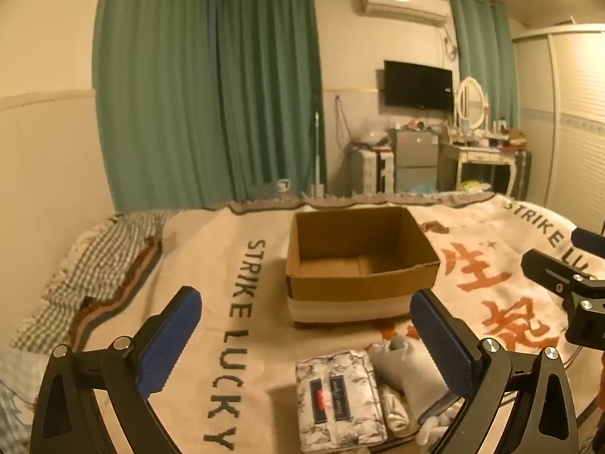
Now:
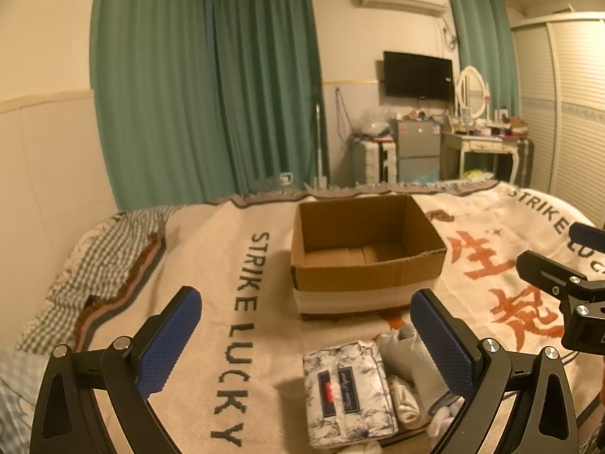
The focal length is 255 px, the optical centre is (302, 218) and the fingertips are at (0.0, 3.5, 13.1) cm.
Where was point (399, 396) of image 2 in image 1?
[389, 405]
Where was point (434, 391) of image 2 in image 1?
[424, 400]
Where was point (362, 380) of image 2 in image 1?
[353, 389]
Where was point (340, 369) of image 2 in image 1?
[332, 377]
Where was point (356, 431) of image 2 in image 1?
[346, 438]
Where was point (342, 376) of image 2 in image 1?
[333, 384]
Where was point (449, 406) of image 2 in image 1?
[439, 416]
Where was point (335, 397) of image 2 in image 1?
[326, 404]
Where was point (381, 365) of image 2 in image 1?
[372, 374]
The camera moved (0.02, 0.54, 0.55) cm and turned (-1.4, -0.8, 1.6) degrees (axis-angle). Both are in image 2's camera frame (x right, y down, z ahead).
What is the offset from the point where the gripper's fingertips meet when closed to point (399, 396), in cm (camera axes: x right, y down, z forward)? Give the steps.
In image 1: (389, 405)
Lens distortion: too large to triangulate
Depth ≈ 19.1 cm
Right of the camera ≈ 9.5 cm
Down from the camera ≈ 17.5 cm
From the fingertips = (right, down, depth) - fingertips = (9.5, 17.5, 19.1) - (0.0, 3.5, 13.1) = (9.5, 14.0, 6.0) cm
If I closed now, would that point be between the fingertips? no
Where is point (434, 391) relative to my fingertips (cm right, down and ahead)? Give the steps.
In image 1: (424, 400)
Lens distortion: too large to triangulate
Depth ≈ 17.4 cm
Right of the camera ≈ 12.4 cm
Down from the camera ≈ 16.4 cm
From the fingertips = (right, down, depth) - fingertips = (12.4, 16.4, 17.4) - (0.0, 3.5, 13.1) = (12.4, 12.9, 4.3) cm
If I closed now, would that point be between the fingertips? no
